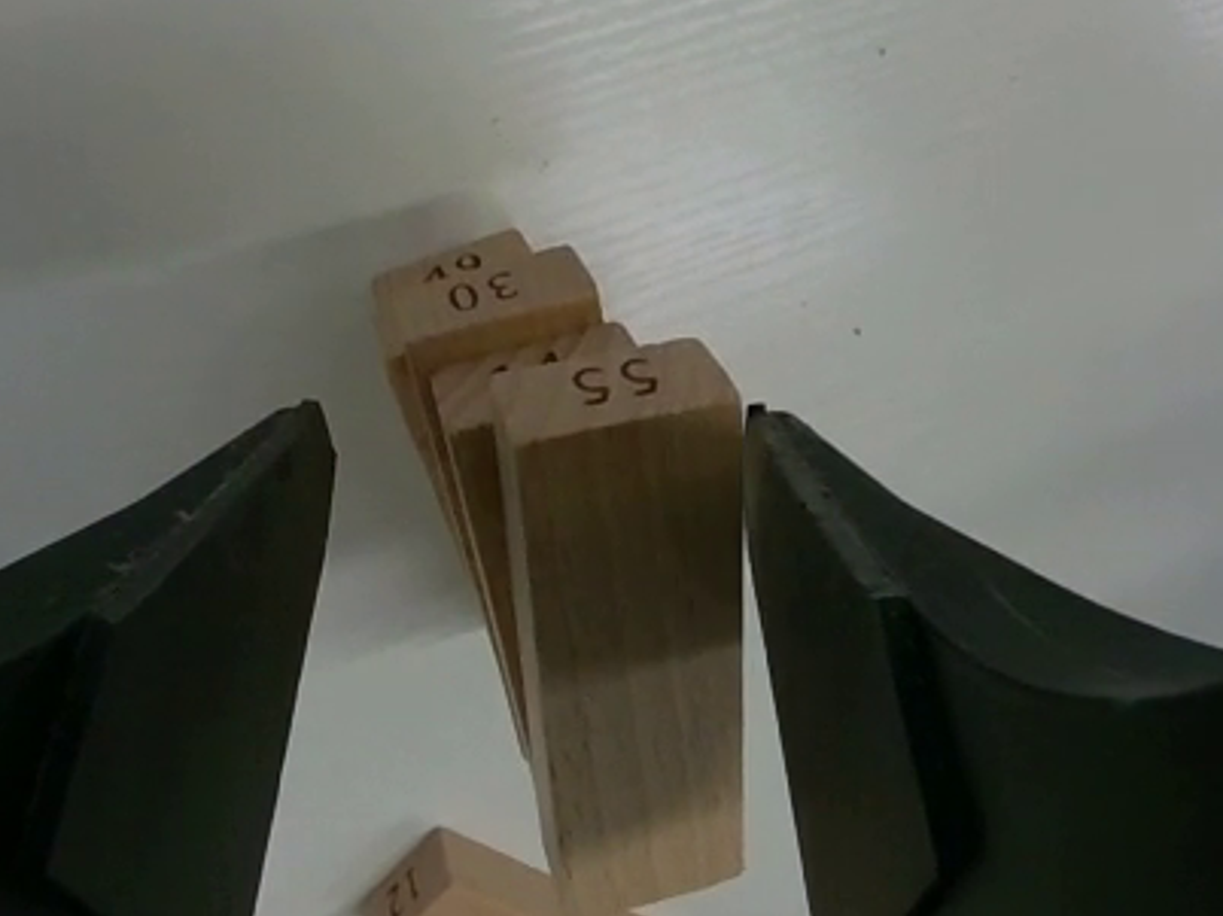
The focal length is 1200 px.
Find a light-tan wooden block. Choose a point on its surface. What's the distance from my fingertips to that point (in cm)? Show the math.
Where the fingertips would meet: at (529, 433), depth ≈ 14.9 cm
Light-tan wooden block: at (622, 442), depth ≈ 11.9 cm
Forward = object depth - fingertip depth = 11.9 - 14.9 = -3.0 cm
Right of the fingertips ≈ 1.1 cm
Down from the fingertips ≈ -0.3 cm
Total distance = √(forward² + right² + down²) = √((-3.0)² + 1.1² + (-0.3)²) = 3.2 cm
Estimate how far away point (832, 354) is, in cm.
21.4
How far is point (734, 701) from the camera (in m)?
0.136
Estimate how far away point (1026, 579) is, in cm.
8.9
